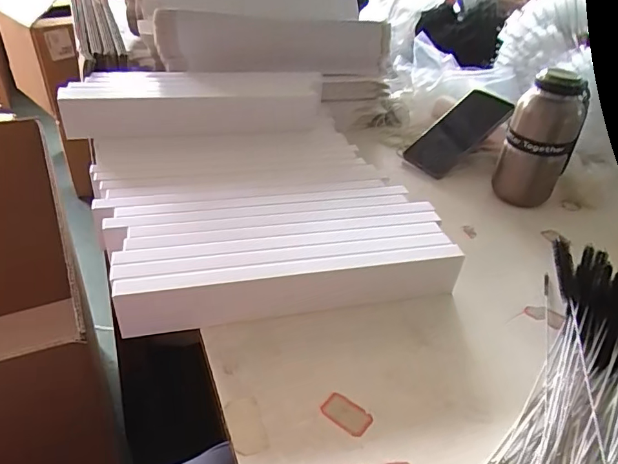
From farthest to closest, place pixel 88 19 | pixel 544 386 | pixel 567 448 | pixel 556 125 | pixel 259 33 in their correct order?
pixel 88 19 → pixel 259 33 → pixel 556 125 → pixel 544 386 → pixel 567 448

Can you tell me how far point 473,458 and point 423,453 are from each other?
0.03 m

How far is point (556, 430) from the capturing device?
0.35 meters

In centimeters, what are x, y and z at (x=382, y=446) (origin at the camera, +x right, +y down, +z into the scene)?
(5.2, 15.2, 34.1)

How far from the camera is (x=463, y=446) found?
34.5cm

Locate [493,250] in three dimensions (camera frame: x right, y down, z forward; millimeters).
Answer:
(208, 21, 541)

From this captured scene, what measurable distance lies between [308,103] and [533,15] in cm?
41.6

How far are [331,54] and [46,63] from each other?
173.1cm

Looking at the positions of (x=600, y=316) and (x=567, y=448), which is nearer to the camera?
(x=567, y=448)

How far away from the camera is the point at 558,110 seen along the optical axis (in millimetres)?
556

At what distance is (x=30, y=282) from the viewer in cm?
110.6

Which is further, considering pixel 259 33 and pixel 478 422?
pixel 259 33

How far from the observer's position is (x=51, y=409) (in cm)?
50.8

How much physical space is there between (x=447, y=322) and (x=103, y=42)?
0.93 metres

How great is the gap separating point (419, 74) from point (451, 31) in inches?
9.11

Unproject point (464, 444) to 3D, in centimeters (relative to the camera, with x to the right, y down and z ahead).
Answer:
(11.2, 15.3, 34.6)

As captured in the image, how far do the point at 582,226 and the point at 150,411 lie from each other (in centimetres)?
84.7

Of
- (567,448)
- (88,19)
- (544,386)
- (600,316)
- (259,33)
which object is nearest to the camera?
(567,448)

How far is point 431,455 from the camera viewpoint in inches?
13.39

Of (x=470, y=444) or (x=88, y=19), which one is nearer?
(x=470, y=444)

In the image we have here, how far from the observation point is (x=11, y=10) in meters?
1.80

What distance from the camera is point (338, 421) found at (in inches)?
13.89

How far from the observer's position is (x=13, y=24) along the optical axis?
1.88 metres
